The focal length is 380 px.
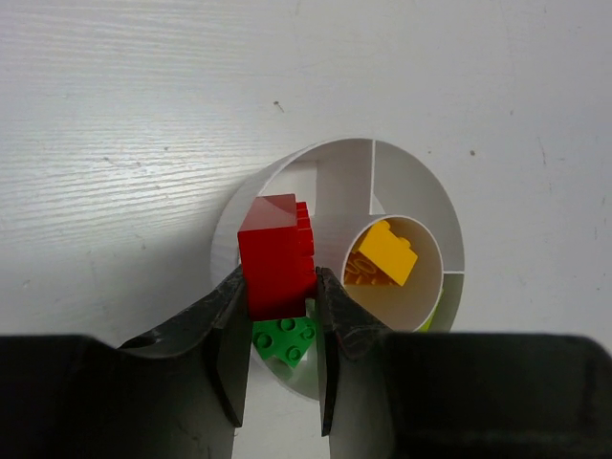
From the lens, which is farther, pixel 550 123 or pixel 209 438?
pixel 550 123

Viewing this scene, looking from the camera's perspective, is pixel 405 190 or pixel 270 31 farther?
pixel 270 31

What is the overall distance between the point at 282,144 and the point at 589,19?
43.3 cm

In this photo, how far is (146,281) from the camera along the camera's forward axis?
0.248 metres

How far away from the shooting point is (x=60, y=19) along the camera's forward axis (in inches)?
8.87

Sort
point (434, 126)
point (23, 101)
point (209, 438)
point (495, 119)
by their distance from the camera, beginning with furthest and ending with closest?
point (495, 119) > point (434, 126) > point (23, 101) > point (209, 438)

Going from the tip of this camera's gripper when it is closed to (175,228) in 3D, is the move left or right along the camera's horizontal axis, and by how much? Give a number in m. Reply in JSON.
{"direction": "left", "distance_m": 0.079}

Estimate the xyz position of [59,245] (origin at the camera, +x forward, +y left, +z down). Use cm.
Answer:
(22.8, 14.6, 0.7)

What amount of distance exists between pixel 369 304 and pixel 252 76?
183 millimetres

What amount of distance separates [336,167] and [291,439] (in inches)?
8.36

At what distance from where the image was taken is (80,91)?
0.230 m

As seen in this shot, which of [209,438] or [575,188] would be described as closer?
[209,438]

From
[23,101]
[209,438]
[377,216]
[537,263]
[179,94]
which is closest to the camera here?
[209,438]

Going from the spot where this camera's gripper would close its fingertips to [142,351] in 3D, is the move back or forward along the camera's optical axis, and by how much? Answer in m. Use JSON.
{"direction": "back", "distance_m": 0.083}

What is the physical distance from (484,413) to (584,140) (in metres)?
0.542

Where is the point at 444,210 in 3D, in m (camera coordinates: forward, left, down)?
(0.237, -0.092, -0.014)

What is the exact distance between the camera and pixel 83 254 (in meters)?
0.233

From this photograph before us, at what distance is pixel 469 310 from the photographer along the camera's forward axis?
1.210 ft

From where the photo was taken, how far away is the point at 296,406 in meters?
0.294

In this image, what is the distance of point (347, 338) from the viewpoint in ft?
0.253

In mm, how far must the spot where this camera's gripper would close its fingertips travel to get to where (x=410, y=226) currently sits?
79

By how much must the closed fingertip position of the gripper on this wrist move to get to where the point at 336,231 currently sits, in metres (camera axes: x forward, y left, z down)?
(0.045, -0.025, -0.017)

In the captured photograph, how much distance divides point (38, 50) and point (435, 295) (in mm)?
268

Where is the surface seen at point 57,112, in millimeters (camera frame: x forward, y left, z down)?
(226, 147, -73)

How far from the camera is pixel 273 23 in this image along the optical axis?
28.0 centimetres

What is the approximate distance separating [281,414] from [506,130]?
1.151 ft

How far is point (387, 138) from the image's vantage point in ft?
1.066
